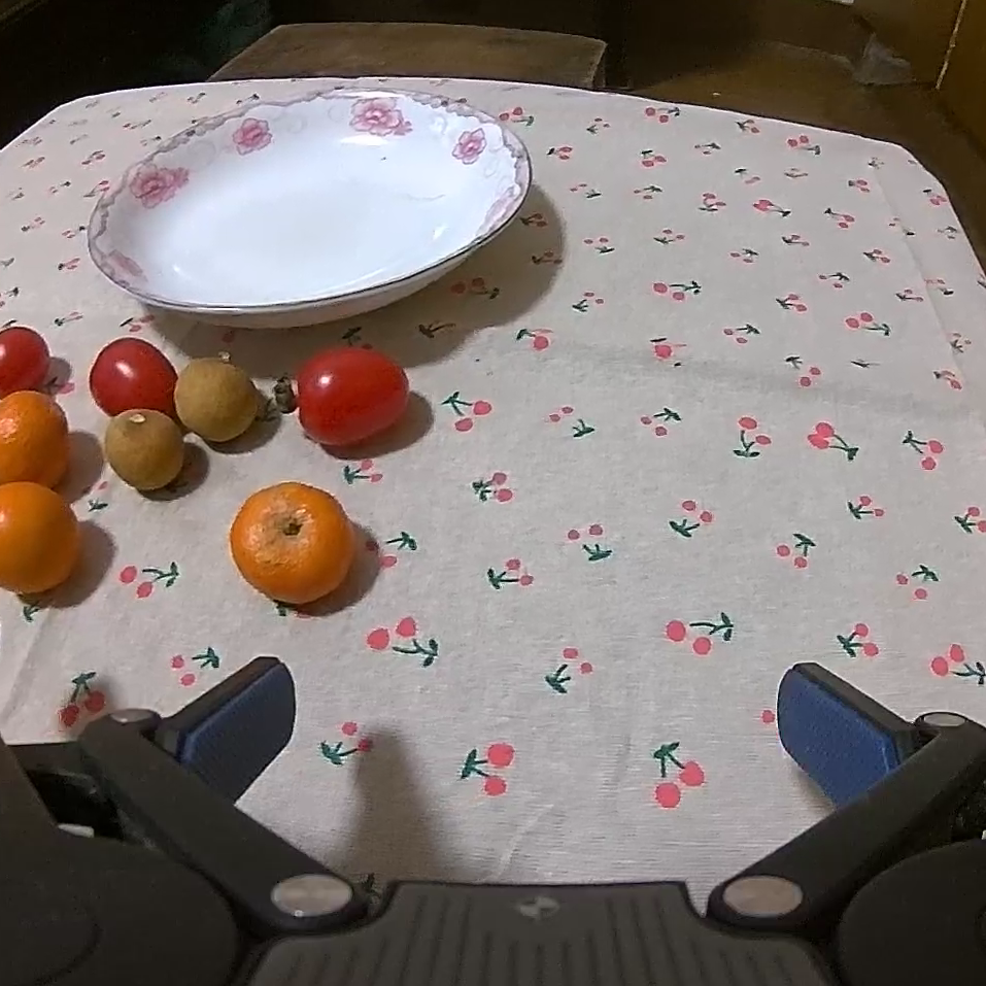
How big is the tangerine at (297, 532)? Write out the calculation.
Physical size: about 3.2 cm
Edges: (266, 595), (319, 489)
Size in pixels = sqrt((319 - 266)^2 + (595 - 489)^2) = 119 px
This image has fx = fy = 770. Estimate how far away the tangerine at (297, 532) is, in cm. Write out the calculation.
Depth = focal length * physical size / size in pixels = 770 * 3.2 / 119 = 20.7 cm
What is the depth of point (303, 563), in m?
0.197
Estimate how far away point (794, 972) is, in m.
0.047
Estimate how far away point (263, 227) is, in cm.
31.4
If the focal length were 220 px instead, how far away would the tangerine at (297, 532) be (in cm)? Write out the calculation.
Depth = focal length * physical size / size in pixels = 220 * 3.2 / 119 = 5.9 cm
